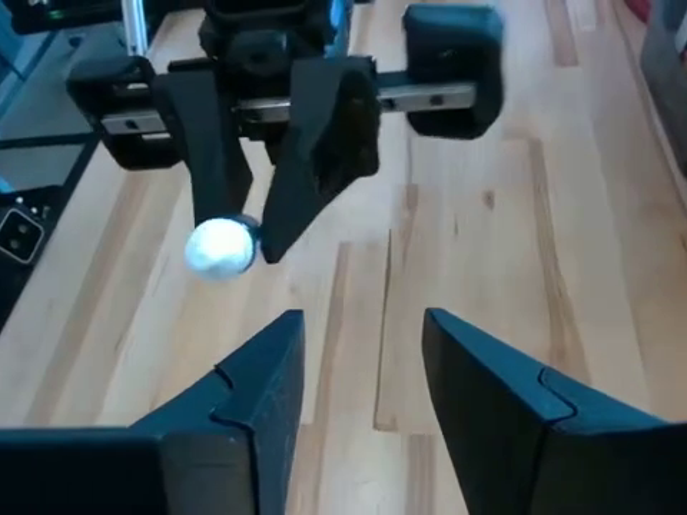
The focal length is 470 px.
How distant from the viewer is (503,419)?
0.072 m

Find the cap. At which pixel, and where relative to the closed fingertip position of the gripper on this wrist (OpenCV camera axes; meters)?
(219, 248), offset (-0.040, -0.020, 0.013)

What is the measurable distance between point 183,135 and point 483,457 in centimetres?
17.0

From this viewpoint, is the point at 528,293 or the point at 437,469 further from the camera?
the point at 528,293

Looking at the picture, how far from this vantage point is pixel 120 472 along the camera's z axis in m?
0.034

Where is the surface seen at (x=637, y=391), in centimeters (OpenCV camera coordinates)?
(19.0, 8.6, 30.5)

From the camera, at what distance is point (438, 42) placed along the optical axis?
0.571 ft

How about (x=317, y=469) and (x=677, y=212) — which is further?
(x=677, y=212)

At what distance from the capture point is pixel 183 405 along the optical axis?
0.062 metres

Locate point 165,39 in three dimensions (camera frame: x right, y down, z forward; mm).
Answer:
(-253, -310, 646)

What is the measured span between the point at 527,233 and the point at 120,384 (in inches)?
13.92

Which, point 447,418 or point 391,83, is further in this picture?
point 391,83

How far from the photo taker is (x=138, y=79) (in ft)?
0.679

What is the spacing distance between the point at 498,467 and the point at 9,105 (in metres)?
2.949

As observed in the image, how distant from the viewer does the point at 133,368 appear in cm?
38.2

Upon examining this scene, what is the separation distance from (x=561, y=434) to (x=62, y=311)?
0.470 meters

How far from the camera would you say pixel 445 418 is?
0.095 m

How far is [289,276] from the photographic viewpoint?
40.0cm
